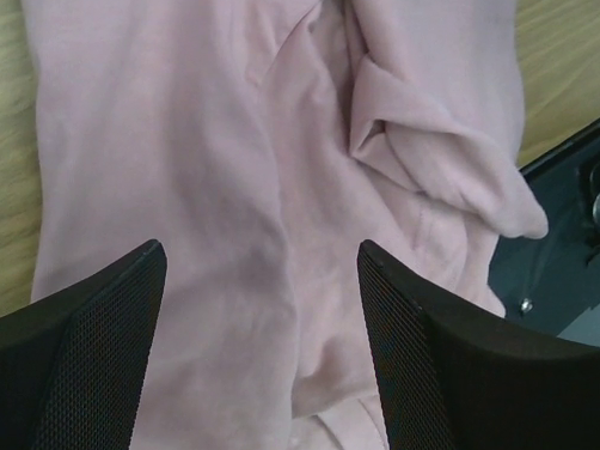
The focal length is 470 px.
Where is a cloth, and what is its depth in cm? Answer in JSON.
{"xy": [281, 83], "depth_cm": 21.2}
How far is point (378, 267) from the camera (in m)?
0.121
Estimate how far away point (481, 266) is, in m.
0.245
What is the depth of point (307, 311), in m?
0.219
